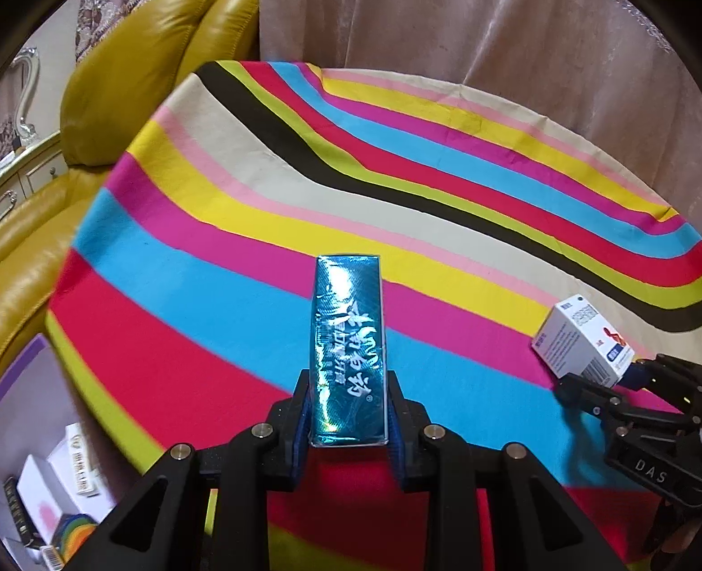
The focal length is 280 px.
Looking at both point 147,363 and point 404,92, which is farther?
point 404,92

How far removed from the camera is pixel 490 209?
318 millimetres

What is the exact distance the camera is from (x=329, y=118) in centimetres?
40.2

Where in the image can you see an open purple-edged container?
(41,481)

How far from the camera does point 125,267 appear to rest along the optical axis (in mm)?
191

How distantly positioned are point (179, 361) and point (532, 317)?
0.854 ft

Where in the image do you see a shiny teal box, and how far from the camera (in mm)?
(349,350), 101 mm

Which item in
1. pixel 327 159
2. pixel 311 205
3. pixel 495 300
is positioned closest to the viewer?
pixel 495 300

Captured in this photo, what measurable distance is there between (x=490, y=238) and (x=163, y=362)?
0.312 metres

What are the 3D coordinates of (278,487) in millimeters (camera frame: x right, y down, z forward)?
(-20, 57, 61)

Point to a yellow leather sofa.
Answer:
(104, 84)

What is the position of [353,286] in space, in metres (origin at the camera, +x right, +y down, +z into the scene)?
(0.001, 0.000, 0.112)

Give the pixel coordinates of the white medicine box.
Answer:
[583,341]

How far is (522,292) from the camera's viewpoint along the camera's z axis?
0.212 meters

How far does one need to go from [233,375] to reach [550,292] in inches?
10.74

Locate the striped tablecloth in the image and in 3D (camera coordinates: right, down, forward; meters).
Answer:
[396, 183], at (0.060, -0.133, 0.343)

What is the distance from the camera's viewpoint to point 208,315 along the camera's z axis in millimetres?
169

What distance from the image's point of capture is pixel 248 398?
13.3cm

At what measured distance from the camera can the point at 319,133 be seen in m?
0.357

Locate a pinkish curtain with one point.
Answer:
(486, 53)

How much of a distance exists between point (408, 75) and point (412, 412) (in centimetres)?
54.6

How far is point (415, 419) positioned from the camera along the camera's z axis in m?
0.083

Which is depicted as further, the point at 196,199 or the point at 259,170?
the point at 259,170
